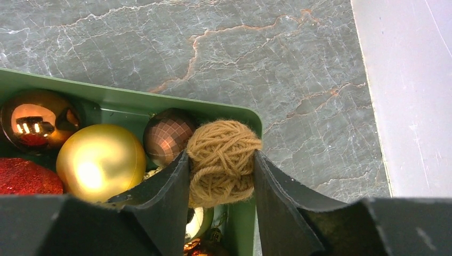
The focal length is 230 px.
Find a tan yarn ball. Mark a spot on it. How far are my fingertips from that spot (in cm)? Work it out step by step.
Where the fingertips would meet: at (223, 155), depth ≈ 14.9 cm
Tan yarn ball: at (223, 144), depth ≈ 13.7 cm
Ahead = object depth − fingertip depth = 13.7 − 14.9 = -1.2 cm
Right of the fingertips ≈ 0.0 cm
Down from the fingertips ≈ -0.8 cm
Straight-line distance = √(ahead² + right² + down²) = √((-1.2)² + 0.0² + (-0.8)²) = 1.4 cm
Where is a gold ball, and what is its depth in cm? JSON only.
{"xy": [101, 159], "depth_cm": 14.6}
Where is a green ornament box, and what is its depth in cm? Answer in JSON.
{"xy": [107, 105], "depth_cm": 19.1}
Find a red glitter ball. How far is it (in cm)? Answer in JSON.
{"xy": [27, 178], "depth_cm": 12.2}
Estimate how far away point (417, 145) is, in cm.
27.7
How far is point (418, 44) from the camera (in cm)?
26.3
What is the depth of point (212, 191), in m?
0.137
